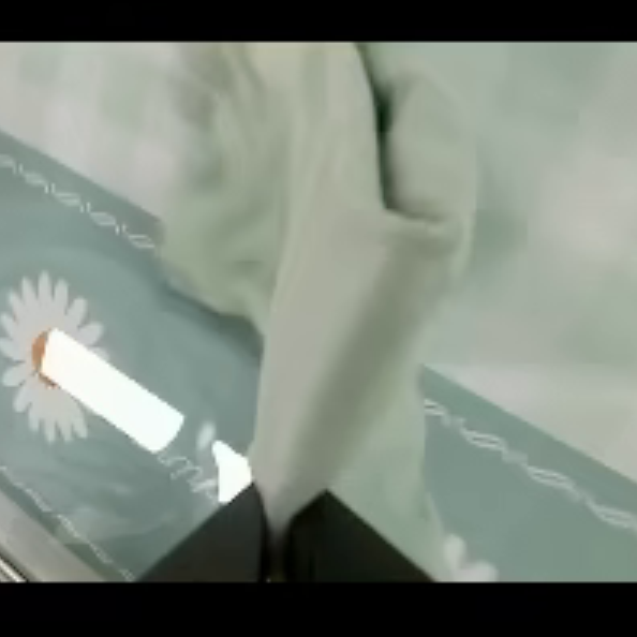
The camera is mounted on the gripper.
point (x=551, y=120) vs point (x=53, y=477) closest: Point (x=551, y=120).
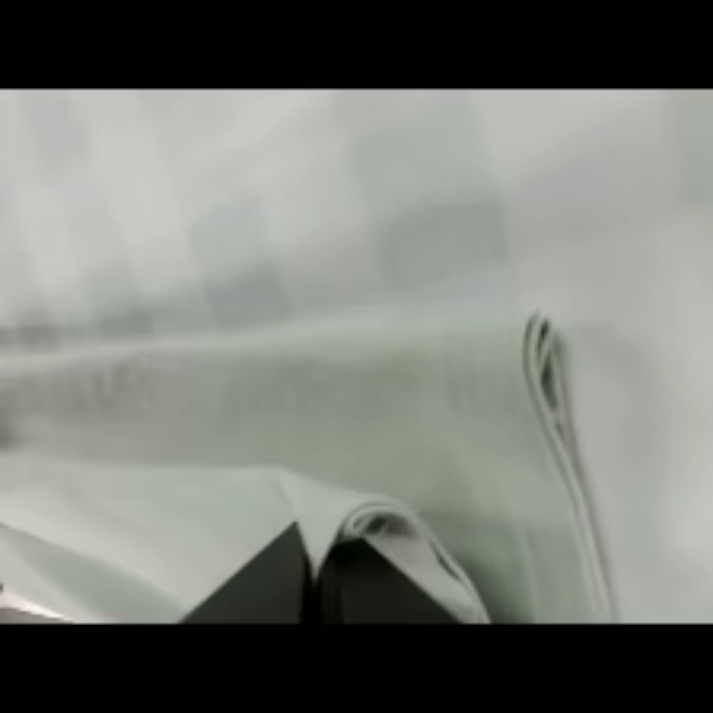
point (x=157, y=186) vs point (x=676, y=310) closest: Point (x=676, y=310).
